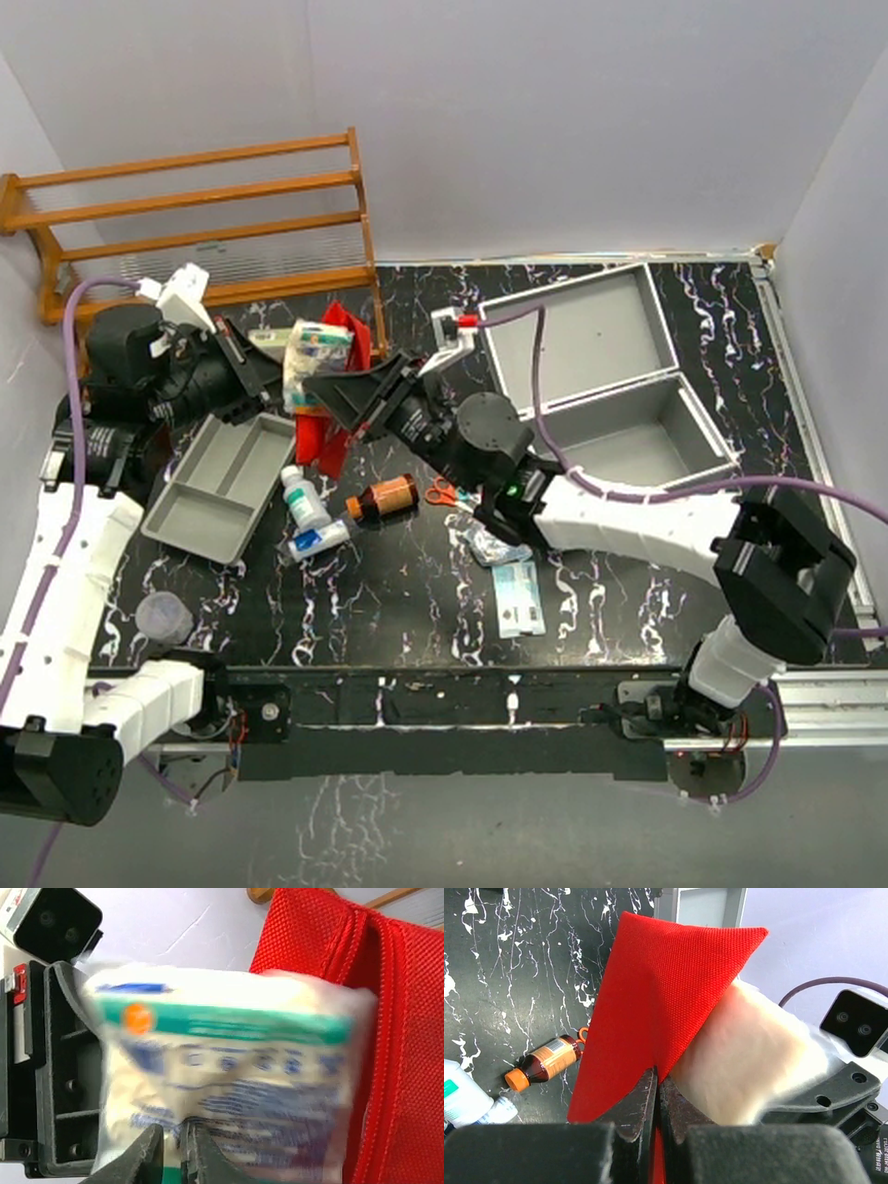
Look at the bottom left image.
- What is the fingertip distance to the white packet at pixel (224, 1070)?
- roughly 37mm
